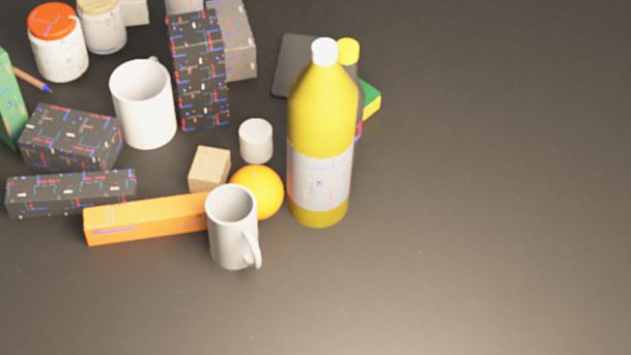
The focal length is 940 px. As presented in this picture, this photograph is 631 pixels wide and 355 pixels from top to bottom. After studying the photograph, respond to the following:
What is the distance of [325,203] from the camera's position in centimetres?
128.5

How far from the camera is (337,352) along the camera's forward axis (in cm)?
121.2

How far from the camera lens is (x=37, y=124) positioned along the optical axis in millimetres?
1353

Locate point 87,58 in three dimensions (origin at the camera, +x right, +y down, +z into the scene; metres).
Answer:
(-0.369, -0.193, 1.504)

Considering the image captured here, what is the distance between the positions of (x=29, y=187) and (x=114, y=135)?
146 mm

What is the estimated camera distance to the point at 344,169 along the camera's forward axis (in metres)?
1.247

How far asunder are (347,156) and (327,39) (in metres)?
0.179

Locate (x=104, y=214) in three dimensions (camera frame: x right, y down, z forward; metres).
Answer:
(-0.292, 0.051, 1.283)

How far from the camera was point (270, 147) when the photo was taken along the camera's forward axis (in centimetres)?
138.9

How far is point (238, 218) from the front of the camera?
1.295 meters

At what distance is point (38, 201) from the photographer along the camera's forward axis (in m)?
1.299

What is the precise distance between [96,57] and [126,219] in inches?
14.49

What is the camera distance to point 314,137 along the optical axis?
3.852ft

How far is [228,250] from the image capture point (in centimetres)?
124.6

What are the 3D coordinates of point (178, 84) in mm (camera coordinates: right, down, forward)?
(-196, -134, 1338)
